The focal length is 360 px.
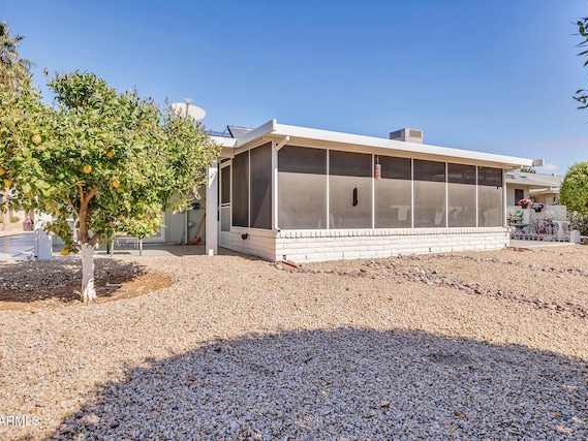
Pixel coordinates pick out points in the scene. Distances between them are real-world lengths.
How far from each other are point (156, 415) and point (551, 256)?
10406 mm

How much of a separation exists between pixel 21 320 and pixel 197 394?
2.61 meters

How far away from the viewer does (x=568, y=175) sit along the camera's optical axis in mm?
15562

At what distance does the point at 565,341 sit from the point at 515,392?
63.8 inches

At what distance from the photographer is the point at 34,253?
7.63 metres

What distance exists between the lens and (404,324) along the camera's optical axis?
12.8 feet

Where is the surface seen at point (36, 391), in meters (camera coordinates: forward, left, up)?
(2.32, 1.66, -1.10)

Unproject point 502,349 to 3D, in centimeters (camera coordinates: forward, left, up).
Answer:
(327, -190, -118)

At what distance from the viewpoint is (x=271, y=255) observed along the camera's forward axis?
766 cm

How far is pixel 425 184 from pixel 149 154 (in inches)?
283

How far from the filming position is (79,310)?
4.14 meters

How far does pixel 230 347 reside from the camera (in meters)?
3.16

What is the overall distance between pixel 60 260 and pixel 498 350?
7702 mm

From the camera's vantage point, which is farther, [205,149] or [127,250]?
[127,250]

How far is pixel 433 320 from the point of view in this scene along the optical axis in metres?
4.06

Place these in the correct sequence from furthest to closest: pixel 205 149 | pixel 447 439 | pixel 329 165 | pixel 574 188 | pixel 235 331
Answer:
pixel 574 188 → pixel 329 165 → pixel 205 149 → pixel 235 331 → pixel 447 439

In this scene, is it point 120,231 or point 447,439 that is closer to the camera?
point 447,439

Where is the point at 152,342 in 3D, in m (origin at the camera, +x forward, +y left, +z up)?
(3.23, 1.27, -1.09)

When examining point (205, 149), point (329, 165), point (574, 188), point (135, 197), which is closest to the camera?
point (135, 197)

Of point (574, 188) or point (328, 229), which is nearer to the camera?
point (328, 229)

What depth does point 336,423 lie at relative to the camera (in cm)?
202

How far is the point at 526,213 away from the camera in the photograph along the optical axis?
1603 cm

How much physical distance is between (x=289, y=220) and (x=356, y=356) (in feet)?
15.9
